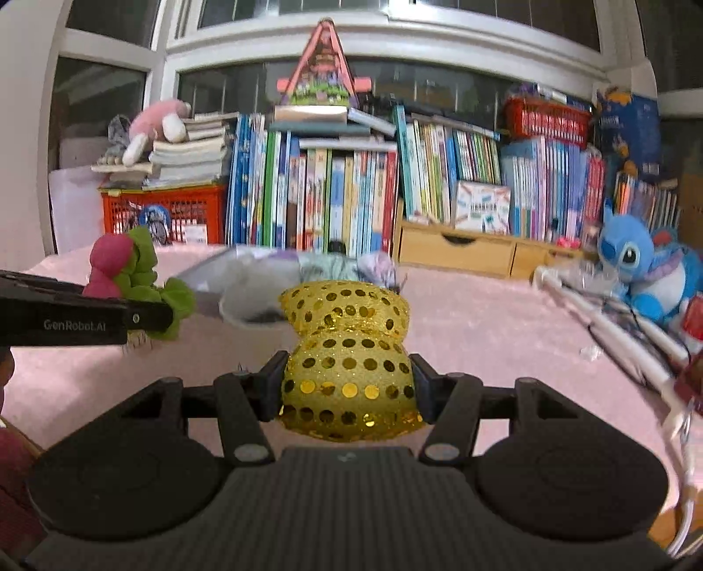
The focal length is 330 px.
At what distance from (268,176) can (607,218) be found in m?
0.744

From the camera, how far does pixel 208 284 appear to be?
396mm

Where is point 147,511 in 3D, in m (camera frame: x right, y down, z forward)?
(-0.032, 0.037, 0.035)

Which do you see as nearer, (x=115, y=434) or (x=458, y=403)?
(x=115, y=434)

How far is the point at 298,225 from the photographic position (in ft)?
2.278

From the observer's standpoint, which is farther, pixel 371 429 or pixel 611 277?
pixel 611 277

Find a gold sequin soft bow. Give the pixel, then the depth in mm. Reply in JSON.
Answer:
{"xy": [346, 352], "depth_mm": 120}

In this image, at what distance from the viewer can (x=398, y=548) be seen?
0.034 meters

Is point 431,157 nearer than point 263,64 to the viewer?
Yes

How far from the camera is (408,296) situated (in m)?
0.502

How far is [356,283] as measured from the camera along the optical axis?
0.559 feet

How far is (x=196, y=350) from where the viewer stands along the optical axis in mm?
313

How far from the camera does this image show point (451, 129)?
625 mm

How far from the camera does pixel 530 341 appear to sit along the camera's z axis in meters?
0.377

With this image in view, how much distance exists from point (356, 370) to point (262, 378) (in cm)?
3.4

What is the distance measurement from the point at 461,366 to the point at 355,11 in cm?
97.7

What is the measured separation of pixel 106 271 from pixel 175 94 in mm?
942

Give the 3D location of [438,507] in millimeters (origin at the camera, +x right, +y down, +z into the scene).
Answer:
(14, 36, 41)
